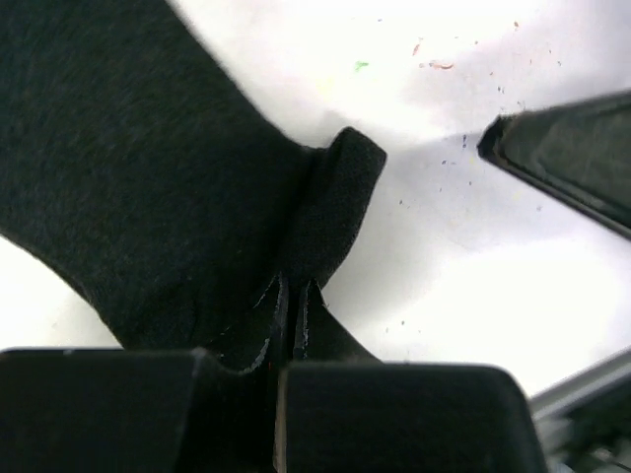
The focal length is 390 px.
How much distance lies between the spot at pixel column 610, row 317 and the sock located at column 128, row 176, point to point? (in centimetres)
approximately 34 centimetres
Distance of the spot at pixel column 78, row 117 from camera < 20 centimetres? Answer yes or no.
yes
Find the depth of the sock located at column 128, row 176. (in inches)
approximately 5 inches
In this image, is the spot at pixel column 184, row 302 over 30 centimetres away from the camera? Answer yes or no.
no
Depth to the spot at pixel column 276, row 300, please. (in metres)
approximately 0.11 metres
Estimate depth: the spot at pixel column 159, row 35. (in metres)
approximately 0.13 metres
